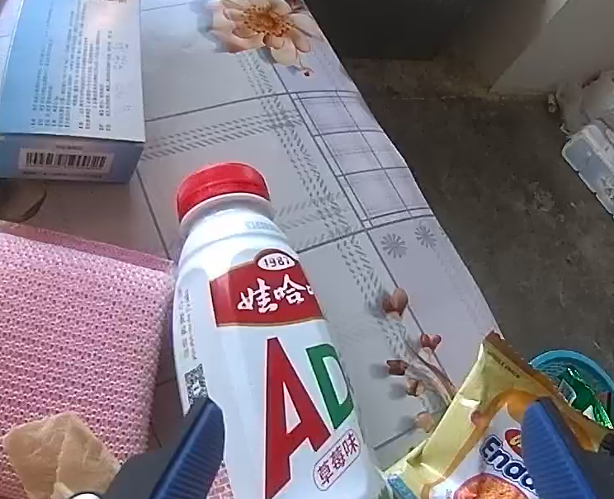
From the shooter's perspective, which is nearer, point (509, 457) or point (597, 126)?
point (509, 457)

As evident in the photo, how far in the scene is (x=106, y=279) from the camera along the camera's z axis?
0.180 m

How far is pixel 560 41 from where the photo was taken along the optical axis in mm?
1073

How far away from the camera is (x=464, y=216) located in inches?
37.95

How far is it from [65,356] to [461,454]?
162mm

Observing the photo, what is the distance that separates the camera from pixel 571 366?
0.617 m

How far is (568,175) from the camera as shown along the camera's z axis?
3.871 ft

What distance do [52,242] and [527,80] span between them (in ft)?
4.311

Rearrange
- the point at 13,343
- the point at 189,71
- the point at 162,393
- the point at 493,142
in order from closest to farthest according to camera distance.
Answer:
the point at 13,343
the point at 162,393
the point at 189,71
the point at 493,142

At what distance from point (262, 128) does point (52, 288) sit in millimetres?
147

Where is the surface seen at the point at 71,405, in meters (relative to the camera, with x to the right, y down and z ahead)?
(-0.081, 0.050, 0.152)

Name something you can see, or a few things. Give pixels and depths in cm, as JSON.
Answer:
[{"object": "blue box", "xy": [69, 73], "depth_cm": 20.6}, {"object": "yellow snack packet", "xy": [490, 486], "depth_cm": 19.1}, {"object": "pink sponge cloth", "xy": [53, 354], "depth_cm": 15.7}, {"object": "flowered tablecloth", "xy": [284, 115], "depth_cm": 28.0}, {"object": "white AD milk bottle", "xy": [284, 387], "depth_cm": 15.0}]

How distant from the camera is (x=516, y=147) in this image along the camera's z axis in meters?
1.145

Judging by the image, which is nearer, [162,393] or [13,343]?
[13,343]

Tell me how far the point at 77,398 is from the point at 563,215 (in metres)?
1.165

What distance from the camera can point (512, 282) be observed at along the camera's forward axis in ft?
3.046

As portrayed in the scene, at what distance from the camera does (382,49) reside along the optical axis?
3.551ft

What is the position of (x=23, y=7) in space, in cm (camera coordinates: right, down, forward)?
(-14.8, -12.5, 20.9)
